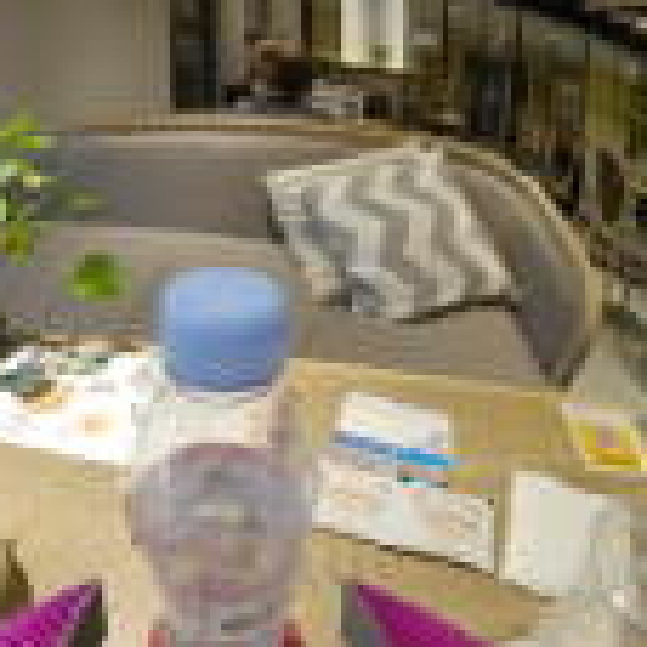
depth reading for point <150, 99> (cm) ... 281
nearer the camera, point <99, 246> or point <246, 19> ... point <99, 246>
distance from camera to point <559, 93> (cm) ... 514
